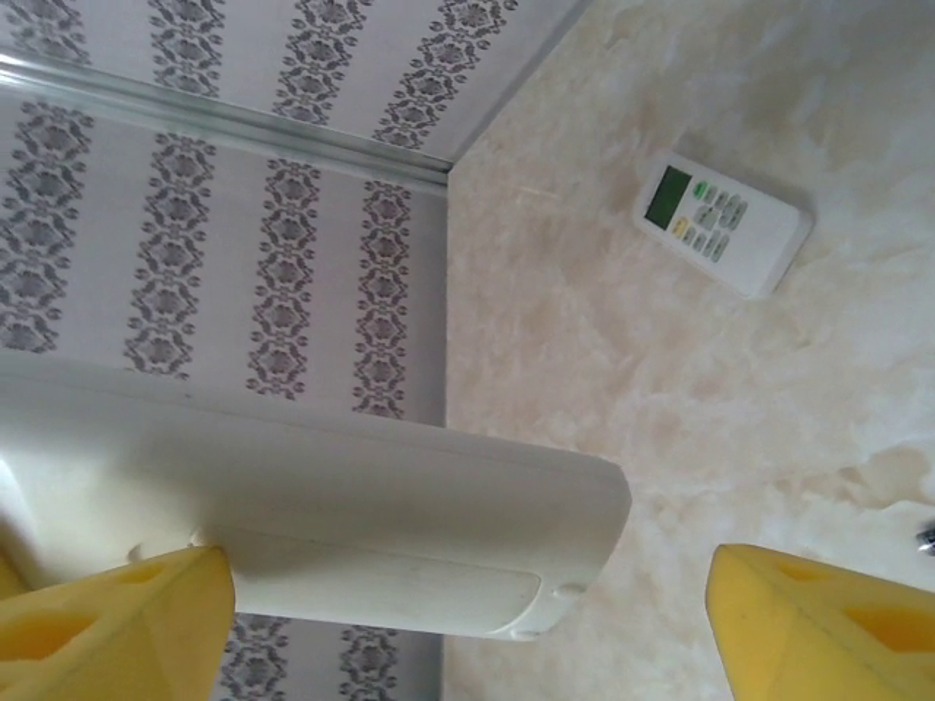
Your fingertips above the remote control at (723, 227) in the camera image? no
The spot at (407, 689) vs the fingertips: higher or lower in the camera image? lower
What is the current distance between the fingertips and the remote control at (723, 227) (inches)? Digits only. 12.1
